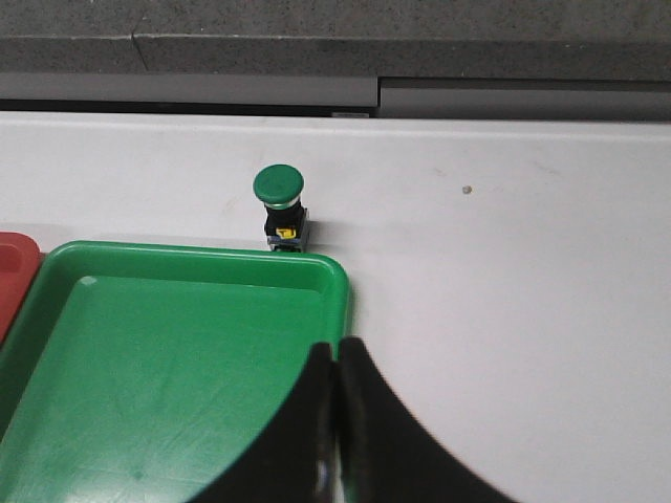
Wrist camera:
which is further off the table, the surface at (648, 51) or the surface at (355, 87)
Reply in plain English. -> It's the surface at (648, 51).
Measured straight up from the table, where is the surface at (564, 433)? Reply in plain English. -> Its height is 0 millimeters.
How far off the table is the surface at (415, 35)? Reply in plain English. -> Its height is 97 millimeters.
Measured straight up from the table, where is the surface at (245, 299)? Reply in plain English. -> It's 0 millimeters up.
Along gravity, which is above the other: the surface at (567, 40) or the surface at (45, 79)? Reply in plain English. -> It's the surface at (567, 40).
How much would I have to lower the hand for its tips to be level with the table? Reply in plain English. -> The tips are 253 millimeters up.
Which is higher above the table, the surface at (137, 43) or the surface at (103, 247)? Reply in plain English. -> It's the surface at (137, 43).
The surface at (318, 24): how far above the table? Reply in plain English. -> Its height is 97 millimeters.
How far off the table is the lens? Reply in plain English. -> The camera is at 367 millimeters.
